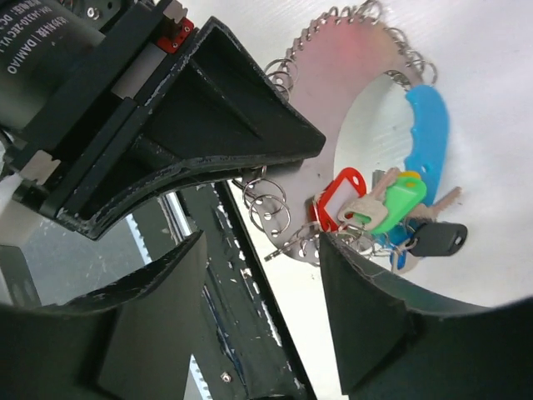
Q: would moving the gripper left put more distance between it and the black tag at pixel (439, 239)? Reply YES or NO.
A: YES.
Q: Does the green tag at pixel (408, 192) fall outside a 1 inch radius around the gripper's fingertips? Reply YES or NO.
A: YES.
